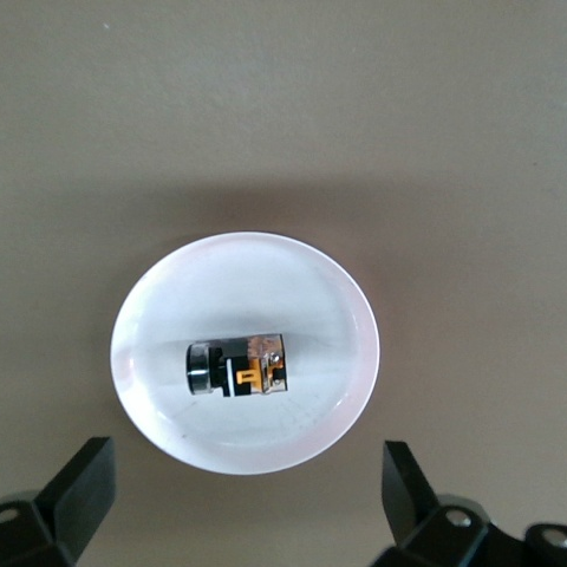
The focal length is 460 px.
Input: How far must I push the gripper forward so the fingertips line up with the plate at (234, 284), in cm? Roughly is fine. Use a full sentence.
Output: Projected onto the approach axis, the distance from the fingertips to the plate at (234, 284) comes to 16 cm.
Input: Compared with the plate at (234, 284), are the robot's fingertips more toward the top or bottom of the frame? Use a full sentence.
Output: The robot's fingertips are nearer the bottom of the frame than the plate at (234, 284).
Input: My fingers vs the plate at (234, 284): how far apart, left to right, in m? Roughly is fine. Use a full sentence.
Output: To be in line with the plate at (234, 284), the fingertips should slide 0.02 m to the left.
